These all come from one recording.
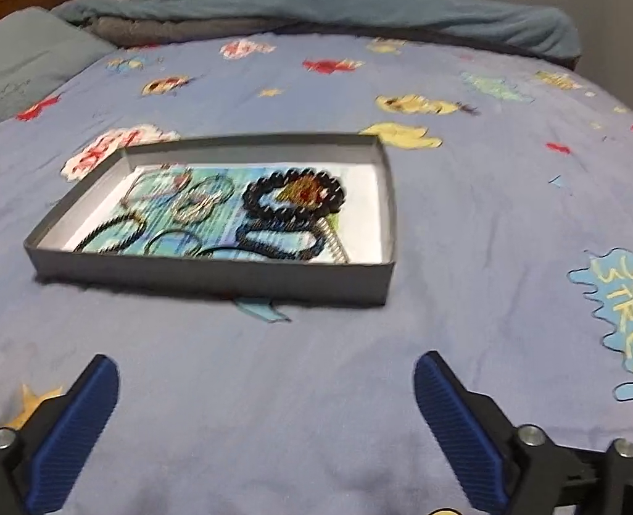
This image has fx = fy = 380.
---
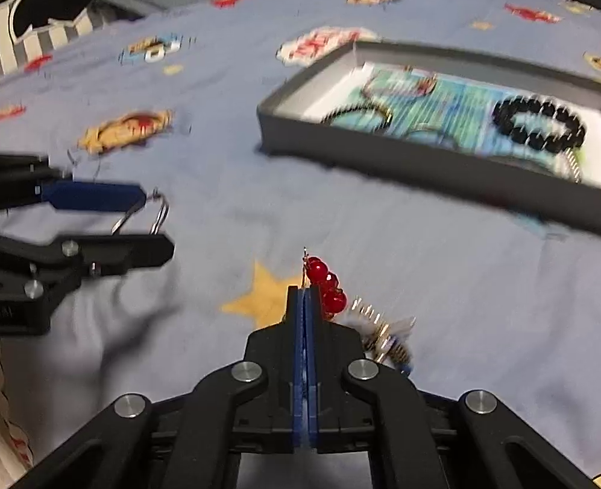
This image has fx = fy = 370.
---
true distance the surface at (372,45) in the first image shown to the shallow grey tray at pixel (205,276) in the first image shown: 91.3 centimetres
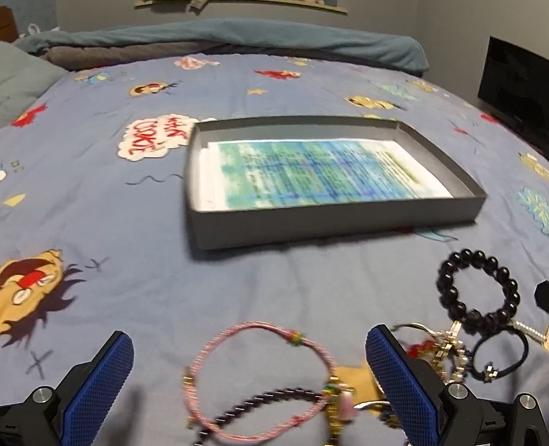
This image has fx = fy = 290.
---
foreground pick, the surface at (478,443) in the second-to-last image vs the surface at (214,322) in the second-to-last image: The surface at (478,443) in the second-to-last image
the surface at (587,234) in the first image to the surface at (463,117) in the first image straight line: 27.8 centimetres
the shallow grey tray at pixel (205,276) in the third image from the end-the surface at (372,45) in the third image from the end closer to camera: The shallow grey tray at pixel (205,276) in the third image from the end
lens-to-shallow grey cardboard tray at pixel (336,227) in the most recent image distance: 22.6 centimetres
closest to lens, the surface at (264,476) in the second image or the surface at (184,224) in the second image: The surface at (264,476) in the second image
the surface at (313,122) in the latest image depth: 36.8 centimetres
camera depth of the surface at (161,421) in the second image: 7.2 centimetres
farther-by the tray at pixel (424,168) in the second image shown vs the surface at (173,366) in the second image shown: 5.0 centimetres
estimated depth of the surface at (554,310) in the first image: 22.7 centimetres
